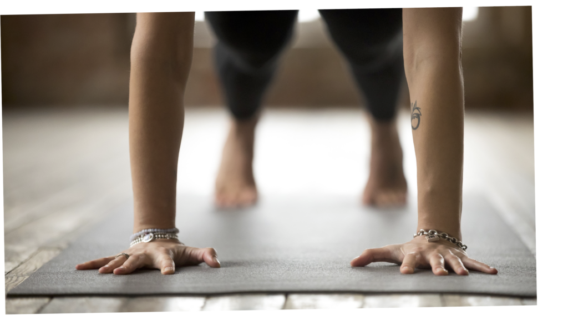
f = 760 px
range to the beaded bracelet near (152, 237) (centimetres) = 93.2
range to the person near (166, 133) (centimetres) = 94.2
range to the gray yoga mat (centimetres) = 102.5
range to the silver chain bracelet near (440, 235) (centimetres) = 89.9
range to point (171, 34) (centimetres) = 94.6
